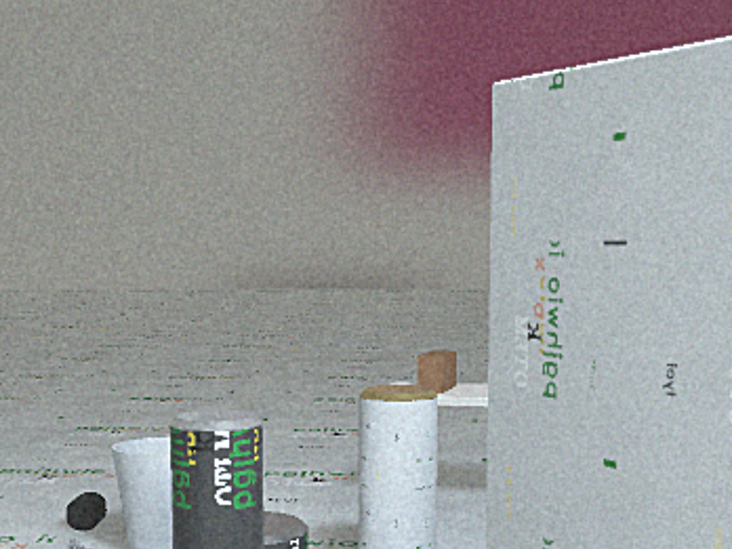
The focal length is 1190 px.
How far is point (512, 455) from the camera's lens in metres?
0.44

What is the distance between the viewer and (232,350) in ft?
8.09

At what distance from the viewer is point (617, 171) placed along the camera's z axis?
1.289ft

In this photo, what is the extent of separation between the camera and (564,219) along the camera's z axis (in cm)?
41.7

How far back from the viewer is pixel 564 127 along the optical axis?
0.42 m
